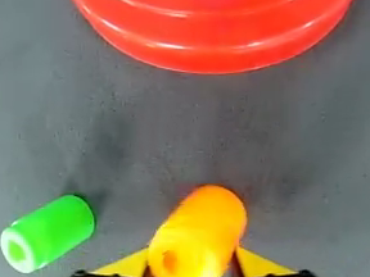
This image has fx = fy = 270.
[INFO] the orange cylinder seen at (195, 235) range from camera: 3 in
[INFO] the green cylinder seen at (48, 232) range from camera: 4 in
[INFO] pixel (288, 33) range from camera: 4 in
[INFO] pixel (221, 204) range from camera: 5 in
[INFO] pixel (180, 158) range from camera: 5 in
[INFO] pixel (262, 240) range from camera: 5 in
